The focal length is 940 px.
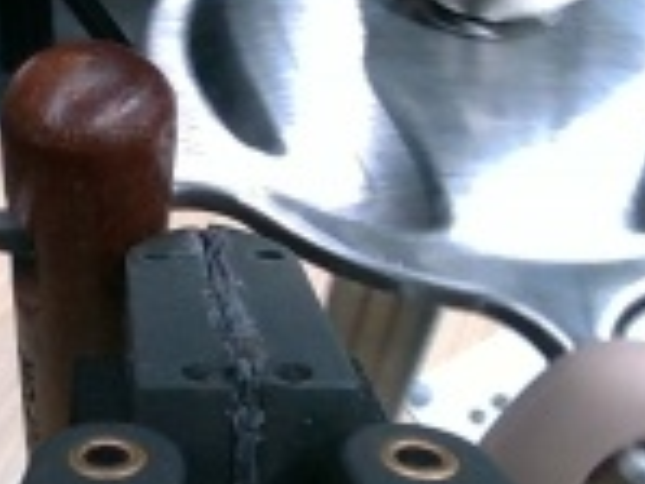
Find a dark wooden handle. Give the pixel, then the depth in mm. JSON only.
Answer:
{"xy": [80, 192], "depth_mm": 95}

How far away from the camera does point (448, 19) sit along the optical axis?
0.133 metres

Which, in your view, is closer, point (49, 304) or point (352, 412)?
point (352, 412)

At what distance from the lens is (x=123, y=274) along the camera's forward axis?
0.318ft

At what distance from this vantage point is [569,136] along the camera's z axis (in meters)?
0.127

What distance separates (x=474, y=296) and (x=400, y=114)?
0.091 ft

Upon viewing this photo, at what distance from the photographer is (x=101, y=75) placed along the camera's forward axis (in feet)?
0.307

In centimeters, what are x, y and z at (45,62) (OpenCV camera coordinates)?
(-2.8, -1.9, 9.3)

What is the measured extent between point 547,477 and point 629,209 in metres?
0.149

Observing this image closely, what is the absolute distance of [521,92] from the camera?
0.129 m

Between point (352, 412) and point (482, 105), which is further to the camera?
point (482, 105)

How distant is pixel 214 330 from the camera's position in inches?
3.24

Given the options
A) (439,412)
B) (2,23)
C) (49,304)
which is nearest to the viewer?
(49,304)

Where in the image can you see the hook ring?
(504,136)

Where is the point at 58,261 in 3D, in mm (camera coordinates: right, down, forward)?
(-28, 2, 98)

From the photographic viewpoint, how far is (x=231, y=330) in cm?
8.3

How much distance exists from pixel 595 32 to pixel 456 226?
1.47 inches

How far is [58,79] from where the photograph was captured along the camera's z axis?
9.2 centimetres
